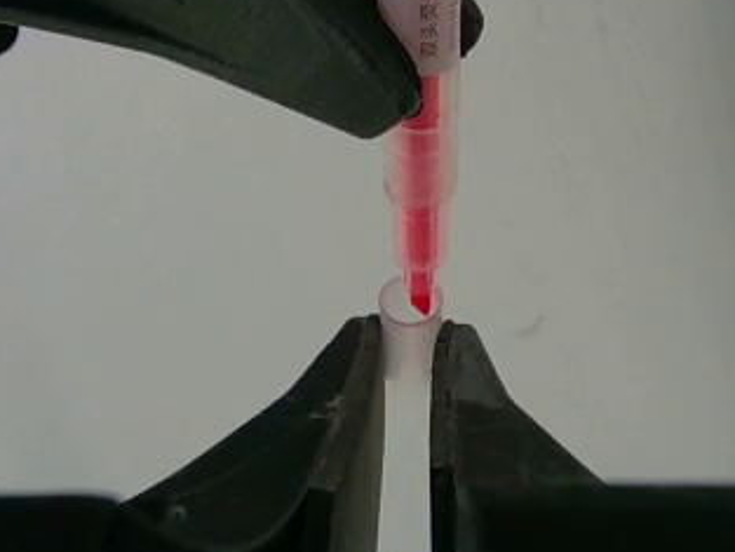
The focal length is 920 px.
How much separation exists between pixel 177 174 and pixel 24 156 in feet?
0.358

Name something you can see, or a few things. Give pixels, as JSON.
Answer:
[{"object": "clear cap", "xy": [402, 308]}]

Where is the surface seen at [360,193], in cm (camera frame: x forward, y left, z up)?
(64.5, 0.4, 5.8)

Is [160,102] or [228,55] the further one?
[160,102]

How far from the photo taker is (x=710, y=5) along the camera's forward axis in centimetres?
60.7

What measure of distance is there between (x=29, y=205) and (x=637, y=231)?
0.432 metres

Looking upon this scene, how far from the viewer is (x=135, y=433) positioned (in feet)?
2.260

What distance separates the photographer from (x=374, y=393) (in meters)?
0.123

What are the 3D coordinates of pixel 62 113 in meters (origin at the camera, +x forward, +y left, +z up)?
(0.655, 0.212, 0.114)

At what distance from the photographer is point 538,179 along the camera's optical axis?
0.644 metres

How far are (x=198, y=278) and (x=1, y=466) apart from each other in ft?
0.683

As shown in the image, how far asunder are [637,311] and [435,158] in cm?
56.3

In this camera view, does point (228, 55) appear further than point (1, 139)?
No

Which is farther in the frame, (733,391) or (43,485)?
(43,485)

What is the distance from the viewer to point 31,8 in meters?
0.134

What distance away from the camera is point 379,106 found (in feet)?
0.361

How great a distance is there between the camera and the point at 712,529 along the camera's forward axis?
0.111 feet

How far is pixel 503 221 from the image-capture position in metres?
0.651
